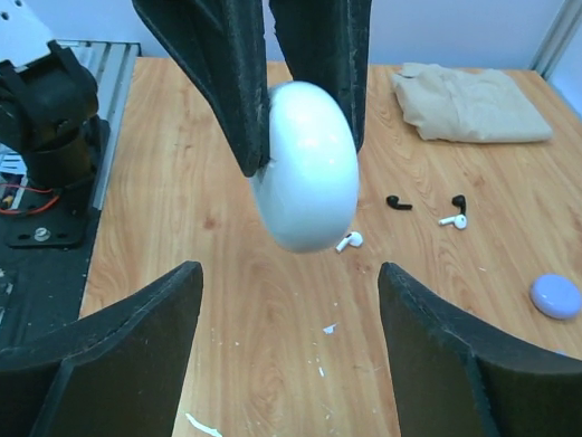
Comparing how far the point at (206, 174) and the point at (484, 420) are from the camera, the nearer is the point at (484, 420).
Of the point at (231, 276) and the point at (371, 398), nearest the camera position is the point at (371, 398).
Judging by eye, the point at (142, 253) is 0.447 metres from the camera.
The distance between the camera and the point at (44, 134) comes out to 0.390 metres.
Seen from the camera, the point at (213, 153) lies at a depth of 0.554 metres.
